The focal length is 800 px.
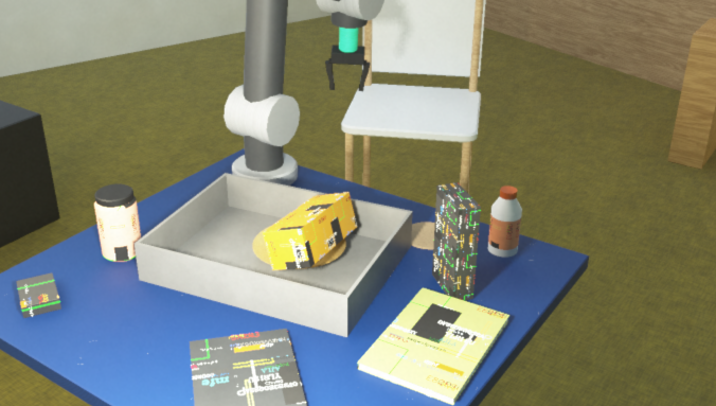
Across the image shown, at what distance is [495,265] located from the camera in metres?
1.458

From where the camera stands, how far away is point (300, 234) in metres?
1.311

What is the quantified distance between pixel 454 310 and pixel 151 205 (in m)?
0.693

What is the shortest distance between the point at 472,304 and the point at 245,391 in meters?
0.411

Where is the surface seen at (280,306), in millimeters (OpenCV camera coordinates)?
(-126, 168, 1299)

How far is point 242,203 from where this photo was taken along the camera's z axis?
1623 millimetres

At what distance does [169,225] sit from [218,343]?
311mm

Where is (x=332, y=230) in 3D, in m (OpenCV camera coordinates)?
(-0.045, 0.048, 1.404)

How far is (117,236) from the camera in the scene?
1425 millimetres

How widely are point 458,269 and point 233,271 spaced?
36.7 cm

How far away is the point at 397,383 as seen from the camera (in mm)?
1176

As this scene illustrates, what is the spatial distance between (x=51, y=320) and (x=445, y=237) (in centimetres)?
66.1

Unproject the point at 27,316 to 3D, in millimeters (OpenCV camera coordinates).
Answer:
(-543, 186, 1304)

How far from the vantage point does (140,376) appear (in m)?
1.182

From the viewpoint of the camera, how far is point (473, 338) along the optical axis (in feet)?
4.108

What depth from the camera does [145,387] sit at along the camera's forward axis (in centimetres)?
116.2

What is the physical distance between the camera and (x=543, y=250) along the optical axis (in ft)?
4.935
